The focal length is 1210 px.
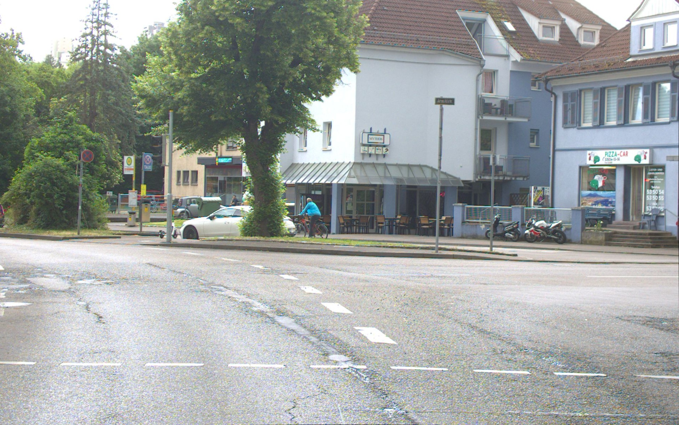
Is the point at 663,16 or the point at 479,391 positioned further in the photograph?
the point at 663,16

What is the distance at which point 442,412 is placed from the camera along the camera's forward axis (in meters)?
8.52

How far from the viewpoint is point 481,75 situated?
58232 mm

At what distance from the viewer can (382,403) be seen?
8889 mm

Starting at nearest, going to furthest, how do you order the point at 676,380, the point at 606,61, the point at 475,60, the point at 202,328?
the point at 676,380 → the point at 202,328 → the point at 606,61 → the point at 475,60

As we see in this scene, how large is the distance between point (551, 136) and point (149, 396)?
5394cm

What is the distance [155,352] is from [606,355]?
14.7 feet

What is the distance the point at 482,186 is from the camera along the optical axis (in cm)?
6161

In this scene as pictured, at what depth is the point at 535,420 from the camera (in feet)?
27.3

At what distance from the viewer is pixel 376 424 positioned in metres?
8.03

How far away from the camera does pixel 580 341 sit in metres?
13.4

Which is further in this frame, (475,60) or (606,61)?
(475,60)

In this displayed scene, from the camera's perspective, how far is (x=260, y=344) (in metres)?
12.1

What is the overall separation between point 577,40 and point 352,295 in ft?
155

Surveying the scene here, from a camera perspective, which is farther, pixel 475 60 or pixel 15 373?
pixel 475 60

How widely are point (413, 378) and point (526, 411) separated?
1542 mm

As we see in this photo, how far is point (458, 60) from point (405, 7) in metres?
3.92

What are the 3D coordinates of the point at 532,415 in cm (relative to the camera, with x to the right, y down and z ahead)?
(138, 146, 856)

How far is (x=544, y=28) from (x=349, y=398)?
55.3 meters

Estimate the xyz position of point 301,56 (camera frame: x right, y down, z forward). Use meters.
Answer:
(-1.16, -4.84, 39.01)

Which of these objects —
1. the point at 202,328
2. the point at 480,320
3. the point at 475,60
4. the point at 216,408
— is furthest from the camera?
the point at 475,60

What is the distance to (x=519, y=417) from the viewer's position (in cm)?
844

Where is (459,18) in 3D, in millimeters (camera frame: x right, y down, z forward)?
(6111, -9360, 60421)
